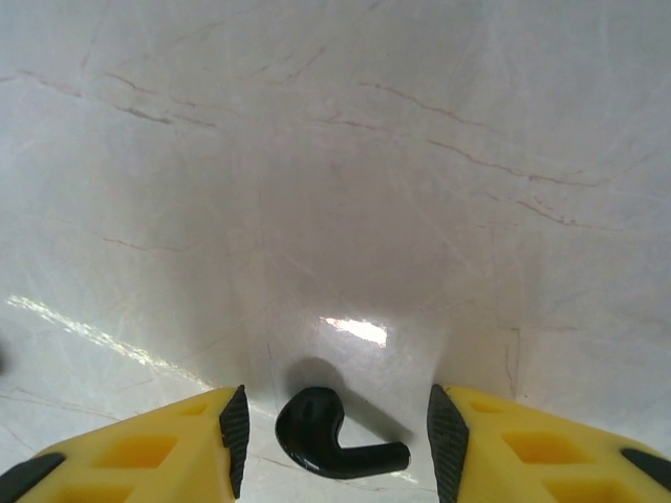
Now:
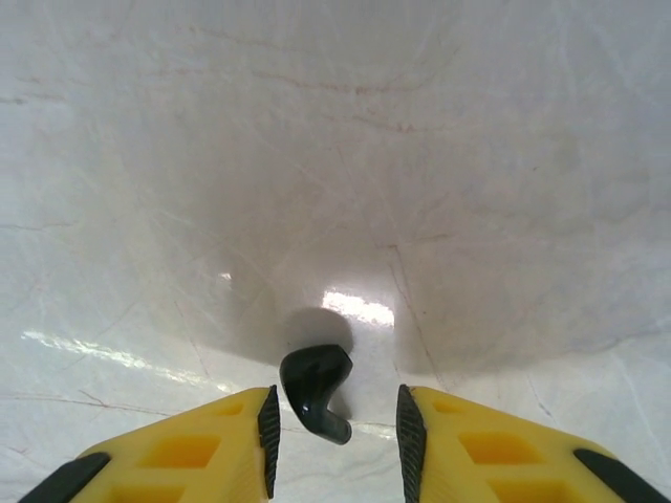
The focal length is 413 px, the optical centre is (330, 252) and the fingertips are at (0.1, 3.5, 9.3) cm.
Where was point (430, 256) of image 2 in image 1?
[549, 345]
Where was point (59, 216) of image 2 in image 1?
[170, 240]
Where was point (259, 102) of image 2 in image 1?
[425, 169]
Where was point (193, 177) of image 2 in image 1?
[329, 228]
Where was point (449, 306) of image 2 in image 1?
[552, 394]
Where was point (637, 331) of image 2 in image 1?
out of view
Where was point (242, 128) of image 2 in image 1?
[398, 190]
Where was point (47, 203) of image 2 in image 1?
[162, 226]
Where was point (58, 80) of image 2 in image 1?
[215, 108]
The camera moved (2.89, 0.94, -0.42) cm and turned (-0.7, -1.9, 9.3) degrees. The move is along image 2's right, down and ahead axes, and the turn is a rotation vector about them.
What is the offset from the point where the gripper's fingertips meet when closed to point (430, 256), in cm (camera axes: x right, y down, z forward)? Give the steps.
In image 1: (549, 345)
Lens distortion: small
Without the rotation = (549, 345) rotated by (0.7, 1.9, -9.3) degrees = (578, 303)
Disparity in x = 578 − 430 = 148 px
Pixels from centre = 578 − 330 = 248 px
Depth = (focal length × move right − pixels from centre × move ahead) / disparity = (413 × 2.89 − 248 × (-0.42)) / 148 = (1193.57 − (-104.16)) / 148 = 1297.73 / 148 = 8.8 cm
Right of the camera = (x − centre x) × depth / focal length = (430 − 330) × 8.8 / 413 = 2.1 cm
Down from the camera = (y − centre y) × depth / focal length = (256 − 252) × 8.8 / 413 = 0.1 cm
Offset = (right, down, depth) − fingertips = (2.1, 0.1, 8.8) − (0.1, 3.5, 9.3) = (2.0, -3.4, -0.5) cm
Would closing now pinch that exact spot? no
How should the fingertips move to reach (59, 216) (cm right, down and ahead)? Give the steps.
In image 1: (170, 240)
Lens distortion: small
Without the rotation = (170, 240) rotated by (0.7, 1.9, -9.3) degrees = (185, 260)
Disparity in x = 185 − 59 = 126 px
Pixels from centre = 185 − 330 = -145 px
Depth = (focal length × move right − pixels from centre × move ahead) / disparity = (413 × 2.89 − (-145) × (-0.42)) / 126 = (1193.57 − 60.9) / 126 = 1132.67 / 126 = 9.0 cm
Right of the camera = (x − centre x) × depth / focal length = (59 − 330) × 9.0 / 413 = -5.9 cm
Down from the camera = (y − centre y) × depth / focal length = (216 − 252) × 9.0 / 413 = -0.8 cm
Offset = (right, down, depth) − fingertips = (-5.9, -0.8, 9.0) − (0.1, 3.5, 9.3) = (-6.0, -4.3, -0.3) cm
Would closing now pinch that exact spot? no
